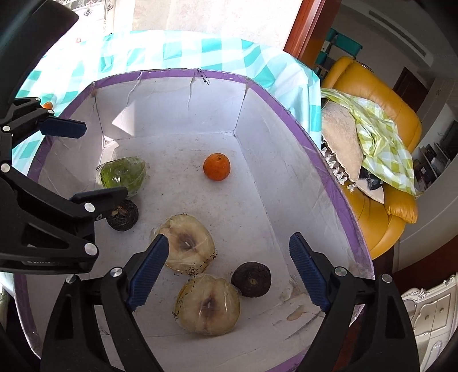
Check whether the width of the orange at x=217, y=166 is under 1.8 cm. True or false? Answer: false
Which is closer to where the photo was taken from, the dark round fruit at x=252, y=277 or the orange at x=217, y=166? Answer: It's the dark round fruit.
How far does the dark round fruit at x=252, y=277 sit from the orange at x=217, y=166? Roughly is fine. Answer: Best guess: 14 cm.
